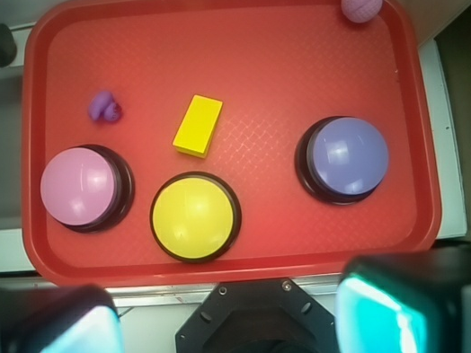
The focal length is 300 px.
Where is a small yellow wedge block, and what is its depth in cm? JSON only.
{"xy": [198, 125], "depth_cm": 28.8}
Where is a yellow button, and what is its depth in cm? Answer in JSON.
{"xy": [193, 216], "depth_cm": 25.9}
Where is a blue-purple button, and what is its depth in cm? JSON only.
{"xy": [345, 155], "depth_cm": 26.5}
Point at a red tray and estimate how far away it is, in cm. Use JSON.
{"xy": [256, 49], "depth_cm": 31.7}
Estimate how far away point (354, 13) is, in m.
0.30
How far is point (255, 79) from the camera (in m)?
0.31
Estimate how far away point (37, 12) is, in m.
0.33
